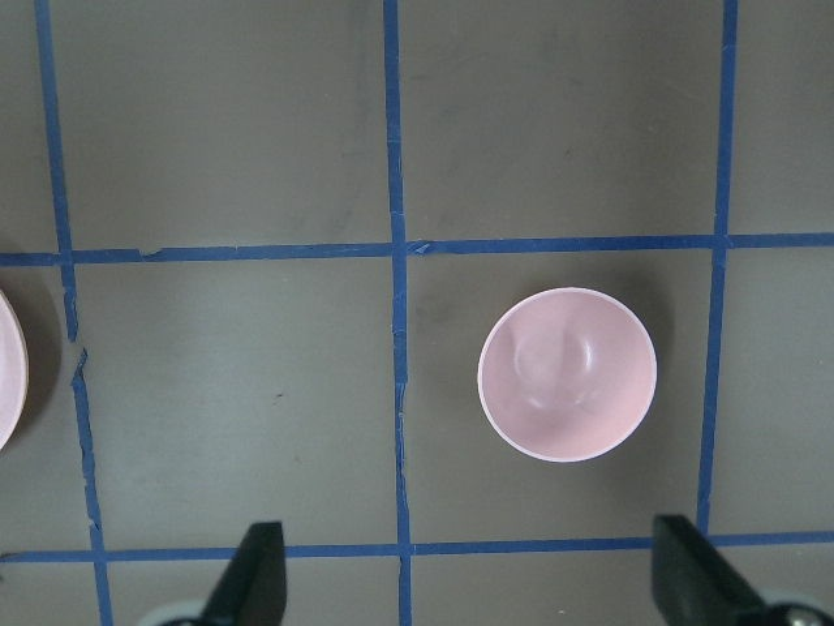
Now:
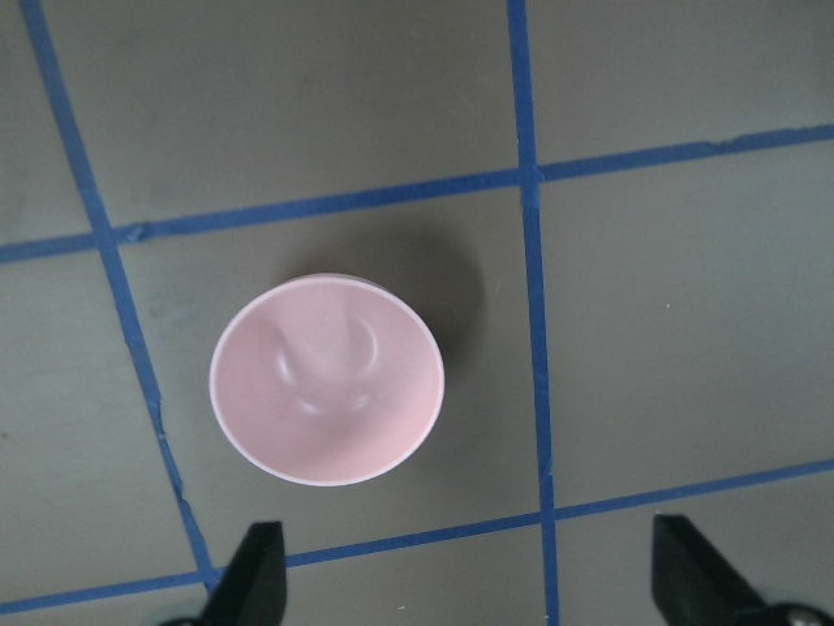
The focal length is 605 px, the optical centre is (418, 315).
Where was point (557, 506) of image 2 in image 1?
[709, 533]
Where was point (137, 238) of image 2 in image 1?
[423, 251]
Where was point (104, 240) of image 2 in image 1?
[398, 250]
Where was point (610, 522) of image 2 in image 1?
[755, 555]
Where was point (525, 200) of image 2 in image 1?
[715, 260]
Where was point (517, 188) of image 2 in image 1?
[710, 250]
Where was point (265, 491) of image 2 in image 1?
[467, 476]
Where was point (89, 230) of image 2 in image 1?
[389, 241]
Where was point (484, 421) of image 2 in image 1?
[658, 442]
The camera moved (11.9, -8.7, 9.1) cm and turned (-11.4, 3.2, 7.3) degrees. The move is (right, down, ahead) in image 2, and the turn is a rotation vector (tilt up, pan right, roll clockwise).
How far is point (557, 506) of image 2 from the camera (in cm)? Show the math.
In image 1: (709, 533)
Lens distortion: small
Without the rotation = (709, 533) rotated by (11.4, -3.2, -7.3) degrees = (673, 368)
Parallax in y = 368 - 506 = -138 px
Pixels from centre = 368 - 315 = 53 px
Depth = (focal length · move down - pixels from centre · move ahead) / parallax = (605 · (-8.7) - 53 · 9.1) / (-138) = (-5263.5 - 482.3) / (-138) = -5745.8 / (-138) = 41.6 cm
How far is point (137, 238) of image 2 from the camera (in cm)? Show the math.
In image 1: (423, 251)
Lens distortion: small
Without the rotation = (423, 251) rotated by (11.4, -3.2, -7.3) degrees = (372, 127)
Parallax in x = 372 - 137 = 235 px
Pixels from centre = 372 - 418 = -46 px
Depth = (focal length · move right - pixels from centre · move ahead) / parallax = (605 · 11.9 - (-46) · 9.1) / 235 = (7199.5 - (-418.6)) / 235 = 7618.1 / 235 = 32.4 cm
